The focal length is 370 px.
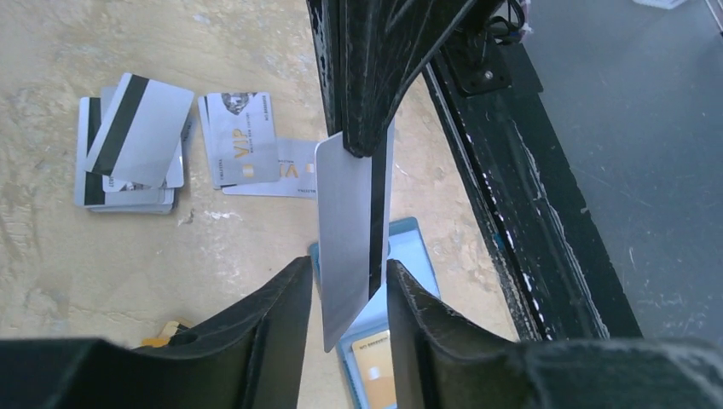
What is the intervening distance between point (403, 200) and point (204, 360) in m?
0.307

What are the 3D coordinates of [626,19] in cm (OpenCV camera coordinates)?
(36.6, -26.6, 51.1)

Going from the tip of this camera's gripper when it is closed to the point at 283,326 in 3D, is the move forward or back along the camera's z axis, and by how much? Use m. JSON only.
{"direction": "back", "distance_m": 0.051}

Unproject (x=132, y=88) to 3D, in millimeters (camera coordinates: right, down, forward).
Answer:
(-185, -94, 286)

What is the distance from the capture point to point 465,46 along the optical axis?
1.318 ft

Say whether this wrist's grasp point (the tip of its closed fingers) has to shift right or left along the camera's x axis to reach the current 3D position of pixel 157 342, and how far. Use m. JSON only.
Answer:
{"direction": "left", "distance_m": 0.136}

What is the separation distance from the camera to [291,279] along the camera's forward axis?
117mm

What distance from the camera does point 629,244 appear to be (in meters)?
0.410

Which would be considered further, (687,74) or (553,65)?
(687,74)

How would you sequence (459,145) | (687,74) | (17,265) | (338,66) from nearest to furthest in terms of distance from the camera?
1. (338,66)
2. (17,265)
3. (459,145)
4. (687,74)

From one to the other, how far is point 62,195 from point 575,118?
516mm

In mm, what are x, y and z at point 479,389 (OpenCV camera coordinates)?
(13, 21, 42)

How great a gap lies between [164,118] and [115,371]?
0.297 m

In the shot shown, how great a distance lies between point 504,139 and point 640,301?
0.758 ft

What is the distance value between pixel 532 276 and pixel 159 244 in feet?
1.125

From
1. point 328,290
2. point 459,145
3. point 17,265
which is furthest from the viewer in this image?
point 459,145

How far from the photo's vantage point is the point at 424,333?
2.97 inches

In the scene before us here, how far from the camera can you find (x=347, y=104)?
0.353 feet

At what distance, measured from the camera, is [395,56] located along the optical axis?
0.110 m

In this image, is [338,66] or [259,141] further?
[259,141]

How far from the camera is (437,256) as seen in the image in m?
0.349

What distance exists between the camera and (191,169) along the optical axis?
30.4cm

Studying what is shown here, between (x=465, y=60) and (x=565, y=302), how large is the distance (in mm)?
276

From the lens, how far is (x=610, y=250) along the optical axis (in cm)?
40.1

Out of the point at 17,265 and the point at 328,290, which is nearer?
the point at 328,290

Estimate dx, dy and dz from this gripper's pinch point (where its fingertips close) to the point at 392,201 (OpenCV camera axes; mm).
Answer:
(32, -30, 201)

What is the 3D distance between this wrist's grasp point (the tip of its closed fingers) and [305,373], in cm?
18.3
